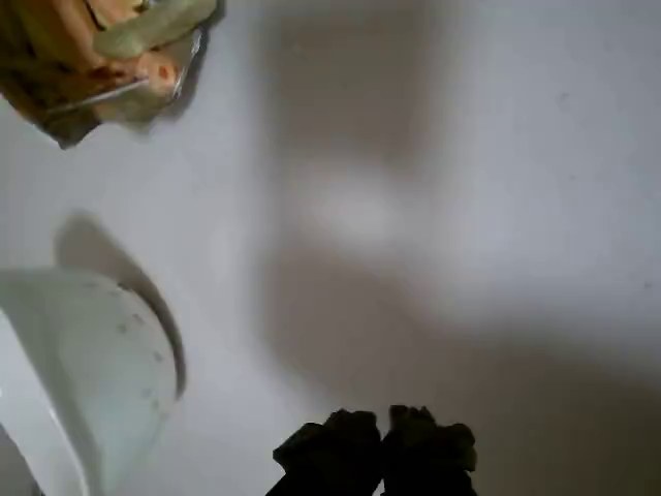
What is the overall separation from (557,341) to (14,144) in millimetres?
330

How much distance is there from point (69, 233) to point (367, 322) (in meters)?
0.20

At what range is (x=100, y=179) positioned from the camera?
0.767ft

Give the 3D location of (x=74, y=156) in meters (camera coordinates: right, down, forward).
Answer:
(-0.148, -0.044, 0.243)

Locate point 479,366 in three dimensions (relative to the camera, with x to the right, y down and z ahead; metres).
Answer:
(0.029, 0.033, 0.149)

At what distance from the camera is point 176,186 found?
20.0 cm

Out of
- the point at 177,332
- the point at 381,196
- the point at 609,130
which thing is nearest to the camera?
the point at 609,130

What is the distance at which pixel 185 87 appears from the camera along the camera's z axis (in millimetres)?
178

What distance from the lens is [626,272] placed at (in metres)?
0.12

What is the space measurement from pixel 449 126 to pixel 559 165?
1.10 inches

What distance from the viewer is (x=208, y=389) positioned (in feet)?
0.78

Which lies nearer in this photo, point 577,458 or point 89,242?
point 577,458

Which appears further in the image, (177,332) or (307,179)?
(177,332)

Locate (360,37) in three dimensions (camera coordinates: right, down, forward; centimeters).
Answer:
(-0.3, -5.2, 13.5)

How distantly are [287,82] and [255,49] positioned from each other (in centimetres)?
1.6

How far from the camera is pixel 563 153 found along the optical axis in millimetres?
117

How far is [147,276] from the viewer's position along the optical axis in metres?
0.23

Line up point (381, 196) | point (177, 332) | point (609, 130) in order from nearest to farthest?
point (609, 130), point (381, 196), point (177, 332)

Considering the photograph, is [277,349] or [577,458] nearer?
[577,458]

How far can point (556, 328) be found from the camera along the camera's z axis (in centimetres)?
13.2

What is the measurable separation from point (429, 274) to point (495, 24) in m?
0.07

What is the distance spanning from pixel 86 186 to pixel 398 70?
185mm

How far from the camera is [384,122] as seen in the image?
5.53 inches
